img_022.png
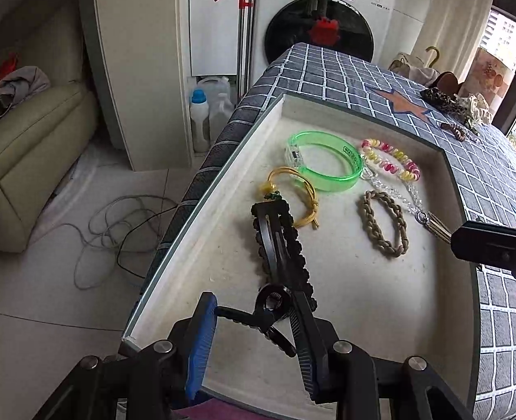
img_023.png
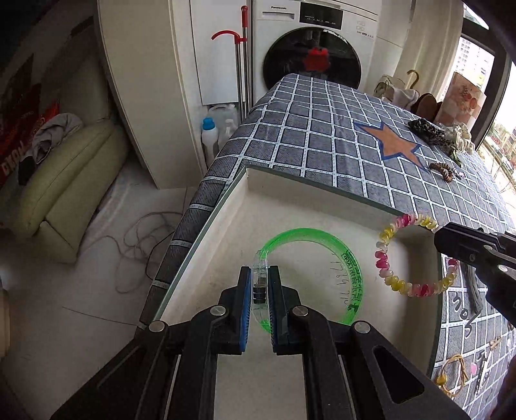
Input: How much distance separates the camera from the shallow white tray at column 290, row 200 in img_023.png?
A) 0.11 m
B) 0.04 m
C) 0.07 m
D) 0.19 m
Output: D
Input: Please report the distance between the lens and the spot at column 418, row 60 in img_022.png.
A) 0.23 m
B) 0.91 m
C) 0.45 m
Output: B
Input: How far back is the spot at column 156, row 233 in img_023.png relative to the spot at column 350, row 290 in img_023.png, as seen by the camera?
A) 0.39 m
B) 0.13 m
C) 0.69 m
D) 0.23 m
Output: C
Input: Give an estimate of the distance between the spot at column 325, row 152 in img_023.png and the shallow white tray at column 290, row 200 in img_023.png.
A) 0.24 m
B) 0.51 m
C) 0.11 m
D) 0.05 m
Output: C
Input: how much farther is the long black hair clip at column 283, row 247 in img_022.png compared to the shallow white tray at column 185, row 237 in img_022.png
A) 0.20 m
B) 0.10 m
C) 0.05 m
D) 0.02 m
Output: D
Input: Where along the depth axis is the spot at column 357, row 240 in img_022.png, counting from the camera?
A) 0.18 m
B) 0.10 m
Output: A
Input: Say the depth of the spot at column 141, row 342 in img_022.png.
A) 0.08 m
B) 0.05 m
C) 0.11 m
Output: C
